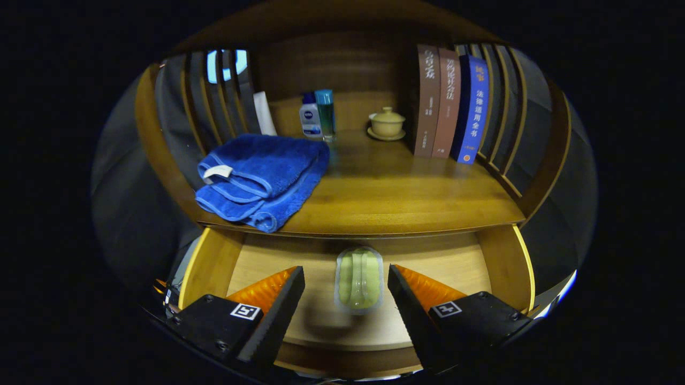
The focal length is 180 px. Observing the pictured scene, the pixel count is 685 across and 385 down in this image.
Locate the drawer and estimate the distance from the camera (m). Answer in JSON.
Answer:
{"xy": [470, 261], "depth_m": 0.247}

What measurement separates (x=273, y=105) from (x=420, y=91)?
1.203ft

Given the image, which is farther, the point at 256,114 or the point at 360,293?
the point at 256,114

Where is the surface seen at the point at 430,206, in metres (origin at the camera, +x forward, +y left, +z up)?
(0.210, -0.109, -0.010)

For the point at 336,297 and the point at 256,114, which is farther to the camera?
the point at 256,114

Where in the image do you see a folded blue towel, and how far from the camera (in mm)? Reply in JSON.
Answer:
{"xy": [263, 178], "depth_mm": 189}

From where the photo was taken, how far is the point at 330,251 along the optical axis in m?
0.289

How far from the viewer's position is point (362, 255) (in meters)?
0.256

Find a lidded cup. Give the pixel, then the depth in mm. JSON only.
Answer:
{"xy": [386, 123], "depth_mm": 322}

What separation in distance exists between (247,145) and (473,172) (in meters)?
0.407

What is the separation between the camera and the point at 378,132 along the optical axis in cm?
35.2

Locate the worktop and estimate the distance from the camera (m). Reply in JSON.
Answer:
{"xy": [395, 198], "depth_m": 0.228}

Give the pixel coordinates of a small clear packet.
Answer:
[359,279]

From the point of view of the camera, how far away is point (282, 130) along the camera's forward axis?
43.5 cm

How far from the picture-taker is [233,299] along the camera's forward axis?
0.073 meters

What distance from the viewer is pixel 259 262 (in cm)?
28.2

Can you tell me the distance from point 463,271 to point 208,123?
21.73 inches

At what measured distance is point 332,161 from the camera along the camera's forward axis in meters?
0.313

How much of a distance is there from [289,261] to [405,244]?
21.1 centimetres

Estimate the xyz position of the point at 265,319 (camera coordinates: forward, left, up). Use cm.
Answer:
(6.1, 4.1, -7.0)

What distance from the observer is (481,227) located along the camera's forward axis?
0.175 metres

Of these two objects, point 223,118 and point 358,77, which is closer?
point 223,118
